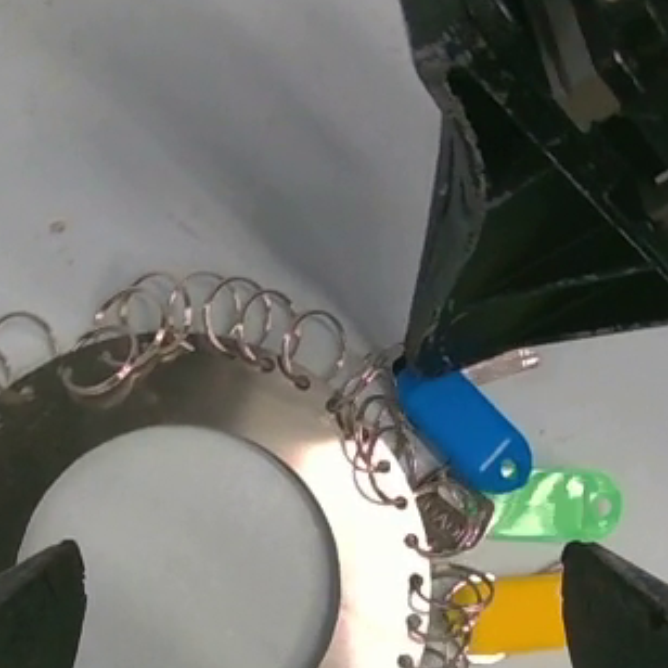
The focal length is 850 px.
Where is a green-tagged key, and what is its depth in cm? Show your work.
Position in the image: (564, 504)
Edge pixels: (554, 469), (554, 541)
Span in the image = 541 − 469 = 72 px
Actual span ≈ 2.2 cm
Depth = focal length × actual span ÷ span in the image = 850 × 2.2 ÷ 72 = 26.0 cm
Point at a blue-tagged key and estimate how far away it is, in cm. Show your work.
Position in the image: (463, 428)
Edge pixels: (409, 369), (518, 486)
Span in the image = √((518 − 409)² + (486 − 369)²) = 160 px
Actual span ≈ 4.8 cm
Depth = focal length × actual span ÷ span in the image = 850 × 4.8 ÷ 160 = 25.5 cm
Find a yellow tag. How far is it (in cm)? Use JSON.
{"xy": [521, 619], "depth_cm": 25.0}
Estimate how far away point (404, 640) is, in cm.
24.3
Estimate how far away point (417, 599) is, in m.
0.247
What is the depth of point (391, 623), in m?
0.243
